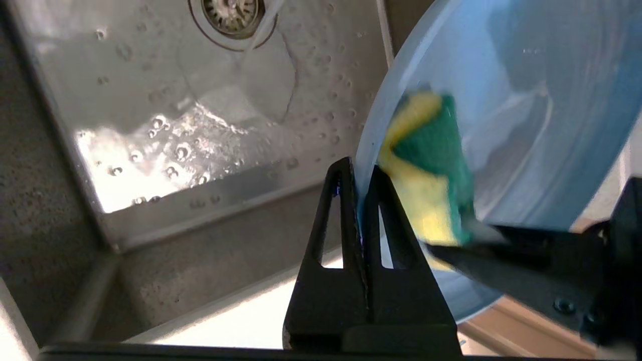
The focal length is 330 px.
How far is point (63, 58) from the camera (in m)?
0.341
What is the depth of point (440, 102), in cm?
14.0
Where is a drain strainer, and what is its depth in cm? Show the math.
Pixel: (234, 15)
Edge pixels: (207, 19), (260, 19)
Apparent size = 260 − 207 = 53 px
Actual size ≈ 6.6 cm
Depth = focal length × actual size ÷ apparent size = 330 × 6.6 ÷ 53 = 41.1 cm
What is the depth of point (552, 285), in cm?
13.5
